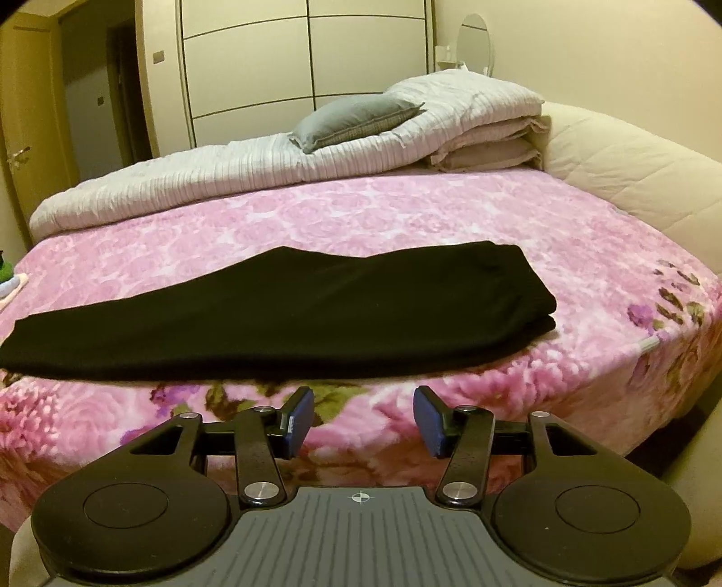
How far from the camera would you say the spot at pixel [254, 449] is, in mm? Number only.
73

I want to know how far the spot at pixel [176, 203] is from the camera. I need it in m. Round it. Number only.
0.85

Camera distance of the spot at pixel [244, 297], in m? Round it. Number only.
0.41

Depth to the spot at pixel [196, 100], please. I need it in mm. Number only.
1665

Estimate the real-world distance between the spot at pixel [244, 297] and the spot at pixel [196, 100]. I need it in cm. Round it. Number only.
206

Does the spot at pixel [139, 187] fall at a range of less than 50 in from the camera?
yep

